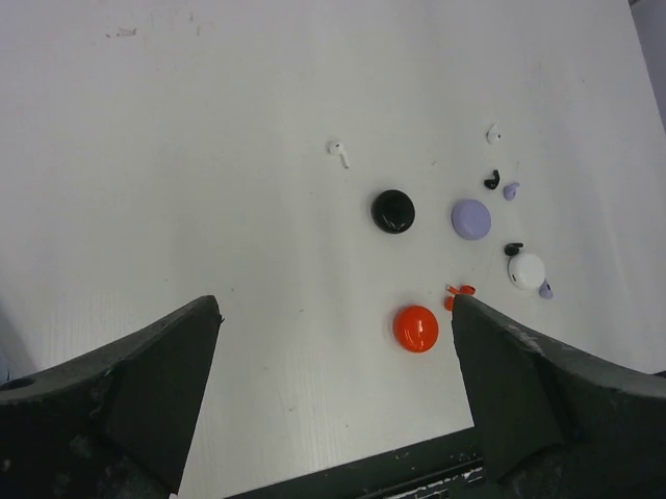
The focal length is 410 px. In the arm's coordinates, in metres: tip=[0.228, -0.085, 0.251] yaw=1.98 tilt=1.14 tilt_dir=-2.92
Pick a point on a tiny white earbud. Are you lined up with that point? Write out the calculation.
Tiny white earbud: pixel (336, 148)
Where the gripper would land if lowered straight down: (236, 327)
Offset right in the image ≈ 0.096 m
Offset up in the image ≈ 0.192 m
Image right, in the arm's axes = (cos(yaw), sin(yaw)) = (cos(1.98), sin(1.98)) = (-0.398, 0.917)
Image up, in the arm's axes = (-sin(yaw), cos(yaw)) = (-0.917, -0.398)
Move = offset right × image right + offset up × image up = 0.096 × (-0.398, 0.917) + 0.192 × (-0.917, -0.398) = (-0.214, 0.012) m
New position = tip + move = (0.228, -0.085) + (-0.214, 0.012) = (0.014, -0.073) m
Length of the move = √((-0.214)² + 0.012²) = 0.214 m
Lined up (within 0.02 m)? 0.214 ≥ 0.02, so no
